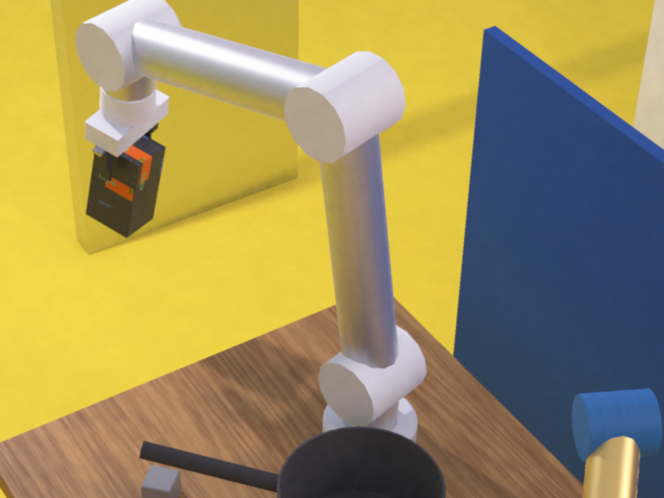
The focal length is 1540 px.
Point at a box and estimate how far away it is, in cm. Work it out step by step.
Pixel: (128, 187)
Edge pixels: (90, 178), (157, 190)
Apparent size = sqrt((157 - 90)^2 + (190 - 178)^2) = 68 px
Actual size: about 9.5 cm
Distance from the camera = focal length * actual size / apparent size = 1540 * 9.5 / 68 = 215.1 cm
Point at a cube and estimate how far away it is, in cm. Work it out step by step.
Pixel: (161, 483)
Edge pixels: (144, 481), (180, 481)
Apparent size = 180 - 144 = 36 px
Actual size: about 4.6 cm
Distance from the camera = focal length * actual size / apparent size = 1540 * 4.6 / 36 = 196.8 cm
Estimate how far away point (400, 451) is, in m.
1.902
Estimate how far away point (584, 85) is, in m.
4.226
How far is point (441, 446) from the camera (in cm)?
203.3
